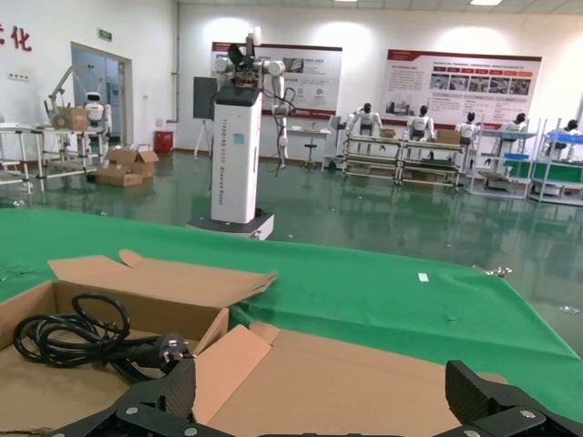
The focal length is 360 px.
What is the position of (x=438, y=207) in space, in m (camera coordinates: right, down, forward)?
(1.885, -0.176, 4.626)

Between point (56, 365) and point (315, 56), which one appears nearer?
point (56, 365)

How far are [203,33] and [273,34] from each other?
1.351 m

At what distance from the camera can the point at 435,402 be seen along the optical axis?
1.212 feet

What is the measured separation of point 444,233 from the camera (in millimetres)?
3630

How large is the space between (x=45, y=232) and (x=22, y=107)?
509.2cm

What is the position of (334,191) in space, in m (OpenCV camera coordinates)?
(0.584, -0.411, 5.069)

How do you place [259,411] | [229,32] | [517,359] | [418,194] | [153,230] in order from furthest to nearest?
[229,32]
[418,194]
[153,230]
[517,359]
[259,411]

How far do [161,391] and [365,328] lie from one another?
1.396ft

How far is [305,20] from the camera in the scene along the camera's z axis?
617.8 cm

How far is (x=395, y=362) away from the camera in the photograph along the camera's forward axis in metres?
0.432

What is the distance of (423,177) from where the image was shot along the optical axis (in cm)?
584.0

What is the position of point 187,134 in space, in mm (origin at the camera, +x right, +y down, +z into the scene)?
(-2108, -1714, 7068)

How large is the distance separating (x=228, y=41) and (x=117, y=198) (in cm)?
396.1

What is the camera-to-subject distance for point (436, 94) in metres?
6.040

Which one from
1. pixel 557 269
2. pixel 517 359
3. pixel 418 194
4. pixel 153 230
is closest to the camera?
pixel 517 359

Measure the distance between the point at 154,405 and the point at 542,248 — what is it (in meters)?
4.052

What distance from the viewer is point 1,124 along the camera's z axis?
13.020 feet

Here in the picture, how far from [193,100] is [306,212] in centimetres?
411.8

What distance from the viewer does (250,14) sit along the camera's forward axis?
6.366 meters

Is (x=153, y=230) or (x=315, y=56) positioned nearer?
(x=153, y=230)

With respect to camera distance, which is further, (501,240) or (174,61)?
(174,61)

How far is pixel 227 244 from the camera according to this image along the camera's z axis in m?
0.802
